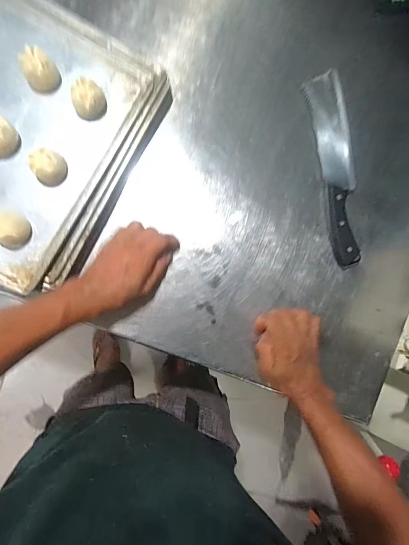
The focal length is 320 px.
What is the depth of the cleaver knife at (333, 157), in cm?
49.1
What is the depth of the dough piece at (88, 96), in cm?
40.5
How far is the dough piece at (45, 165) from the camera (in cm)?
39.9
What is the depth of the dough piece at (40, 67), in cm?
39.7
